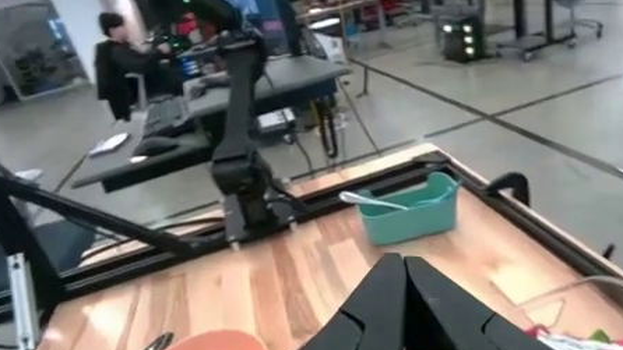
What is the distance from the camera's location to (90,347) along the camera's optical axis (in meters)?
0.662

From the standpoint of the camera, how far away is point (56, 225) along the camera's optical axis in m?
1.975

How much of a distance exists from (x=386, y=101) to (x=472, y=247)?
12.843 feet

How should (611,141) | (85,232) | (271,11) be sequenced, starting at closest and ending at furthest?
(271,11) < (85,232) < (611,141)

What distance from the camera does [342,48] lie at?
585.2cm

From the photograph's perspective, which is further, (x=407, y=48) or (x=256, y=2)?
(x=407, y=48)

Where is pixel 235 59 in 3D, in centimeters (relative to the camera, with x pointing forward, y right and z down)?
(89.5, -14.1, -21.9)

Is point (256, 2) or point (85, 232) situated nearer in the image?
point (256, 2)

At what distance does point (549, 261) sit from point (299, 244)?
391 millimetres

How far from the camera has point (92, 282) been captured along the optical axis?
0.806 meters

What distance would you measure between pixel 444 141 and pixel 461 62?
7.324ft

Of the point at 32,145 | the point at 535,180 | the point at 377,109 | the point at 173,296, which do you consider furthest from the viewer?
the point at 32,145

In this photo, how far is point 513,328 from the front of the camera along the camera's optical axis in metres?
0.065

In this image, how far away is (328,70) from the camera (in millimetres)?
1342

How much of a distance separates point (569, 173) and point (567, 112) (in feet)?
3.145

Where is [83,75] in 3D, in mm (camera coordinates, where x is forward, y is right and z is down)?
(5617, -2617, -1140)

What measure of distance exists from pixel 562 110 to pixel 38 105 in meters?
5.655

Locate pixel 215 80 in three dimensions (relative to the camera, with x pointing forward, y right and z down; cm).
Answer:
(159.3, -31.6, -31.9)

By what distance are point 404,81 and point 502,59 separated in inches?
42.90

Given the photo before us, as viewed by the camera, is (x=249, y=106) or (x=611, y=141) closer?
(x=249, y=106)

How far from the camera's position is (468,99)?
3885 mm

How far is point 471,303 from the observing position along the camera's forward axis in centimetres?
7.4

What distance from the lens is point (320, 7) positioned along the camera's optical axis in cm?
602.0
